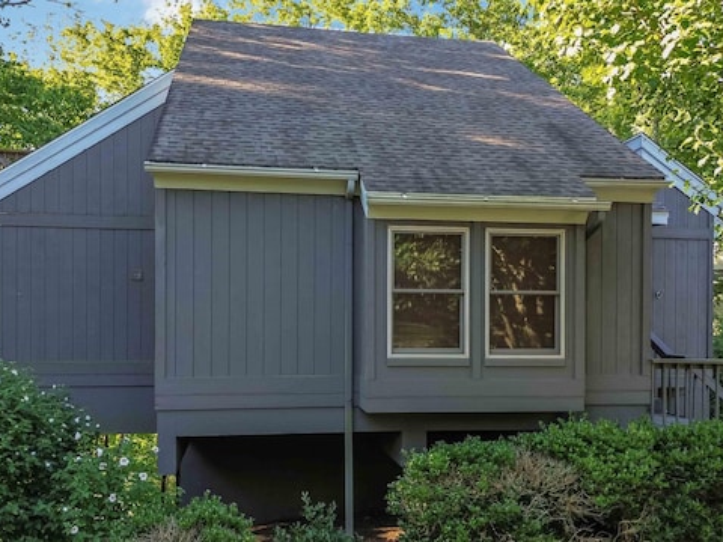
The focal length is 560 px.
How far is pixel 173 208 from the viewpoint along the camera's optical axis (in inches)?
230

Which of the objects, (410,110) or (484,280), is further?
(410,110)

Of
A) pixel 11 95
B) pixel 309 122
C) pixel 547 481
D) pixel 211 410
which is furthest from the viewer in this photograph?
pixel 11 95

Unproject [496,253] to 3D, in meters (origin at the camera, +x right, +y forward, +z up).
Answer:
(1.43, 6.02, 0.18)

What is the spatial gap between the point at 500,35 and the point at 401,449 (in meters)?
16.3

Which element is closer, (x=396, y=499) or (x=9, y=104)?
(x=396, y=499)

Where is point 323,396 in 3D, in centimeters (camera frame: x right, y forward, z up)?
(-42, 614, -137)

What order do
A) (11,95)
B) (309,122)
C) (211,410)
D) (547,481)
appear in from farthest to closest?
(11,95), (309,122), (211,410), (547,481)

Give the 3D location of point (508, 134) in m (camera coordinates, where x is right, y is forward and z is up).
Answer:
(1.89, 7.29, 1.75)

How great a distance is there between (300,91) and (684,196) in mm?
6833

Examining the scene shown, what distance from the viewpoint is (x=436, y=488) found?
472 cm

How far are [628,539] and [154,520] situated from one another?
397cm

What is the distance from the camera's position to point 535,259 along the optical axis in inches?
238

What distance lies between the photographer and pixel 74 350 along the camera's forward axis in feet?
23.2

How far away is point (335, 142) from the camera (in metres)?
6.60

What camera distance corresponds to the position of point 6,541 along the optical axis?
432 cm

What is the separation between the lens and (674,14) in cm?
536

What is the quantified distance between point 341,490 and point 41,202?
18.2 ft

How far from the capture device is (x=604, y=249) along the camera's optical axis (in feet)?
21.1

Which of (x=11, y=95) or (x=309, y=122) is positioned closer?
(x=309, y=122)

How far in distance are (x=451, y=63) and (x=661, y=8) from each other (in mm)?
4565

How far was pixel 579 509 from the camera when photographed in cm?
481

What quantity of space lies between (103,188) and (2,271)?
1.58m
